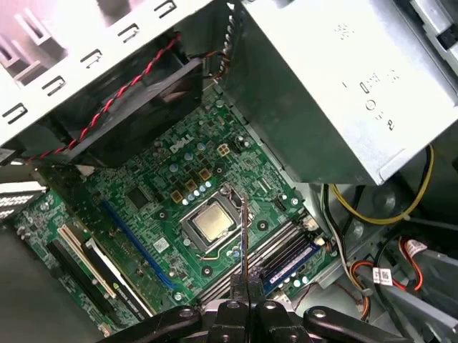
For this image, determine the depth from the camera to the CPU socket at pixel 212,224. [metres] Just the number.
0.292
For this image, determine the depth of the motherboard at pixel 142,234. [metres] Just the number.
0.290
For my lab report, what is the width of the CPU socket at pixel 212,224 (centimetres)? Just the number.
6.4
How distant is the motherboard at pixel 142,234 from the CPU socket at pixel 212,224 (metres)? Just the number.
0.073
